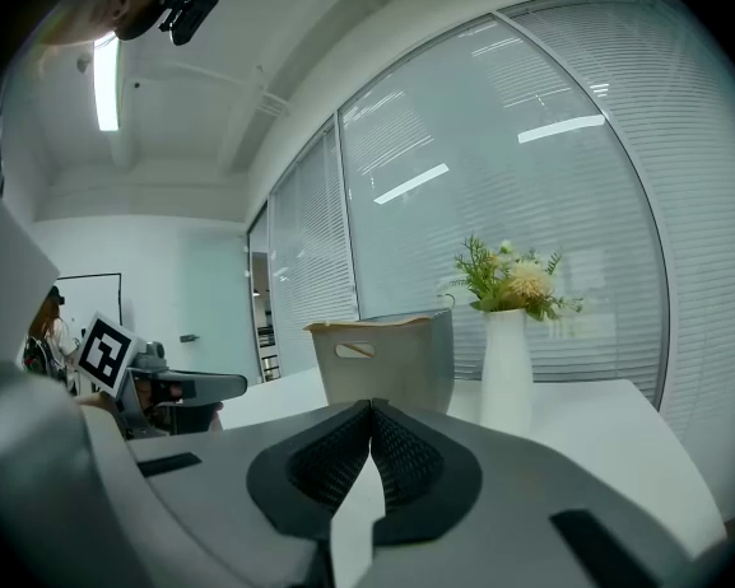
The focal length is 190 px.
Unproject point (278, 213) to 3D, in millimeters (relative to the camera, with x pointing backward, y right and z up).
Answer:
(-1614, -816, 743)

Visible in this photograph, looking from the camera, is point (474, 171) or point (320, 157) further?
point (320, 157)

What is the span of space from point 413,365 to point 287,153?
6.720 feet

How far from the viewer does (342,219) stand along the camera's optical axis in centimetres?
97.7

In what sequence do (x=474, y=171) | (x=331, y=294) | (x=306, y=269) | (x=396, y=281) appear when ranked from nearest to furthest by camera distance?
(x=474, y=171) < (x=396, y=281) < (x=331, y=294) < (x=306, y=269)

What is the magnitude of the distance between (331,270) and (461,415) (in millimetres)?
891

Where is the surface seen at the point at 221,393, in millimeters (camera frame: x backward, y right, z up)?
(-166, -160, -107)

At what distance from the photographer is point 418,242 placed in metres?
0.68

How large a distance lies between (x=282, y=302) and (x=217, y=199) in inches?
84.22

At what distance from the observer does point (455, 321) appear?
1.954ft

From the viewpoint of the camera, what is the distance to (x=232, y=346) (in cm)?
204.5

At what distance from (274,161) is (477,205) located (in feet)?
6.94

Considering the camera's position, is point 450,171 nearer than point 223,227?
Yes

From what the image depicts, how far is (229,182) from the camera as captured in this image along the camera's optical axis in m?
2.36

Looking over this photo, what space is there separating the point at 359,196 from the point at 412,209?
1.042ft

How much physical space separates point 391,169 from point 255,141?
2747 millimetres

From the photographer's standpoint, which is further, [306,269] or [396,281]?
[306,269]

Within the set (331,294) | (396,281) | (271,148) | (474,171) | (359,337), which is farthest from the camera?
(271,148)

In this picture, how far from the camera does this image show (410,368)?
0.902 ft

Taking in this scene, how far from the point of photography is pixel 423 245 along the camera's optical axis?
670 millimetres

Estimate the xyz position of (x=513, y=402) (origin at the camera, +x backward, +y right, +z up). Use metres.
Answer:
(-0.234, 0.232, -0.172)

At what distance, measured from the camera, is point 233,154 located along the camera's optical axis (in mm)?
2058

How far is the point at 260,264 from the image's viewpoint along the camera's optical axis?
2.41m
